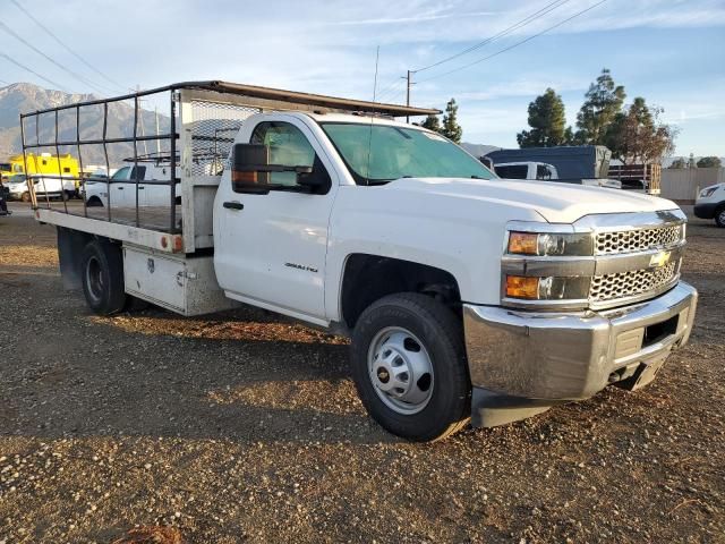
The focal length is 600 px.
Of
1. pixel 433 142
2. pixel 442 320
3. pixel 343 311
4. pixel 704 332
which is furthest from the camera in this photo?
pixel 704 332

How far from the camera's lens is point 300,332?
5852mm

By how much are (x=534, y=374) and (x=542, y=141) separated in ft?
144

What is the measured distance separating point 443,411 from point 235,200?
2395 millimetres

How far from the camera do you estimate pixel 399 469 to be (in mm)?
3258

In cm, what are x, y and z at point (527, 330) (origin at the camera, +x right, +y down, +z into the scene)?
(80, 28, 291)

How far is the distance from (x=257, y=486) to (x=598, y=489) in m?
1.74

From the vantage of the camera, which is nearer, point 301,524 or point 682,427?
point 301,524

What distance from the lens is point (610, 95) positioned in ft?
145

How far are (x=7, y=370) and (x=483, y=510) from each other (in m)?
3.90

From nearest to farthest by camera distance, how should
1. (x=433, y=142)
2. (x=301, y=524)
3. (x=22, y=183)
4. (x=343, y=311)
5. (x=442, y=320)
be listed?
(x=301, y=524), (x=442, y=320), (x=343, y=311), (x=433, y=142), (x=22, y=183)

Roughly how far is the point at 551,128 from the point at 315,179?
4310 centimetres

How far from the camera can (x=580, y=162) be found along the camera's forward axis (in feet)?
71.9

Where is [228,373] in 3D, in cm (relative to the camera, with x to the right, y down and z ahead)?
(-106, 80, 474)

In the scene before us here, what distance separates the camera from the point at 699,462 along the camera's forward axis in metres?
3.31

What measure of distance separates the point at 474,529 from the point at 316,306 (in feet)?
6.09

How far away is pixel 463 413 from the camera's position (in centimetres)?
332

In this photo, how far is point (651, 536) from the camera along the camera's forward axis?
2672 mm

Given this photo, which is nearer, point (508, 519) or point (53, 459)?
point (508, 519)

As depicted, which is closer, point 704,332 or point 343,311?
point 343,311

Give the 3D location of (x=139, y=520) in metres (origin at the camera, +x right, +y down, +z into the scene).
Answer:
(-1.03, 1.15, 2.78)

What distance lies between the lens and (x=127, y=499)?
2957 millimetres

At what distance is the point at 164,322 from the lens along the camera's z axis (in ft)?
20.6
